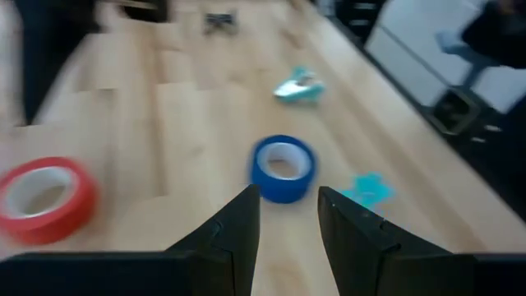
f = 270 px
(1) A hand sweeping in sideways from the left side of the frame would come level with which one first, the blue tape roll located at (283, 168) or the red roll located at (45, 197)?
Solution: the red roll
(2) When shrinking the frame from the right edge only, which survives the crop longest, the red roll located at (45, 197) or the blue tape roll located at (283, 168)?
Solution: the red roll
